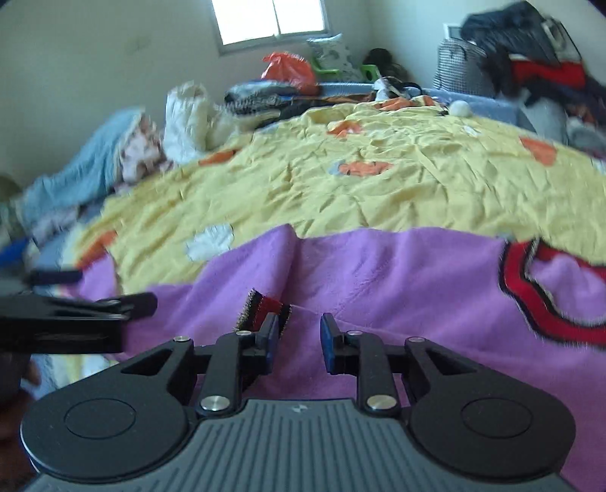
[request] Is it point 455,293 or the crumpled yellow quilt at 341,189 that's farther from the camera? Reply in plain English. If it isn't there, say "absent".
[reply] The crumpled yellow quilt at 341,189 is deeper.
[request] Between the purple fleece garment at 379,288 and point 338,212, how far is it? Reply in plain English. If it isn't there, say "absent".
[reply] About 12.8 cm apart.
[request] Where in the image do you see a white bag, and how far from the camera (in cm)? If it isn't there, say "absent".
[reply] 186,117, 62.0 cm
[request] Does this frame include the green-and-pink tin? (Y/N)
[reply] N
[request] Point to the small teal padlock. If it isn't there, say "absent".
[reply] absent
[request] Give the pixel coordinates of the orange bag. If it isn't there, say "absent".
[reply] 288,70
